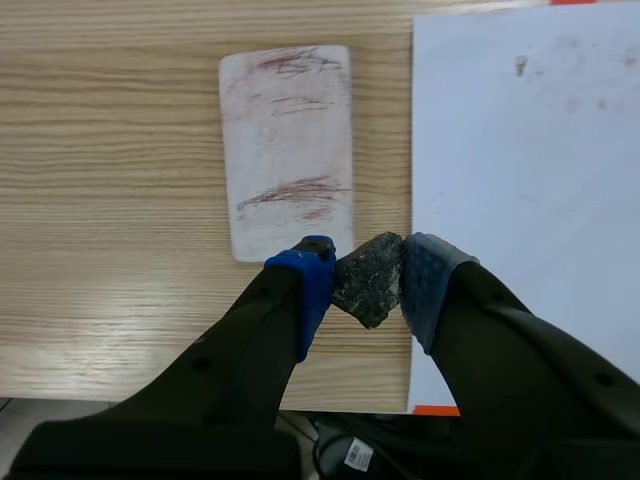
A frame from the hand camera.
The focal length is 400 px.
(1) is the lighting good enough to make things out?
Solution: yes, the scene is lit well enough to see things clearly, though the gripper arms look quite dark.
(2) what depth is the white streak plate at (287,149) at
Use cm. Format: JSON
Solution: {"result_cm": 18.5}
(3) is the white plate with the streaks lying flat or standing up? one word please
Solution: flat
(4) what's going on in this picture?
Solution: a gripper is holding a dark grey rock above a wooden surface, with a white plate marked by reddish-brown streaks and a white sheet nearby.
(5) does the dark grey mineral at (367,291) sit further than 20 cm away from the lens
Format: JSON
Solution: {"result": false}
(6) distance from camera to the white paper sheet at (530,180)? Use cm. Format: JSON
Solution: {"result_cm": 19.1}
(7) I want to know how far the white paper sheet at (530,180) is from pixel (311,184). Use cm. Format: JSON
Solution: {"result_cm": 10.7}
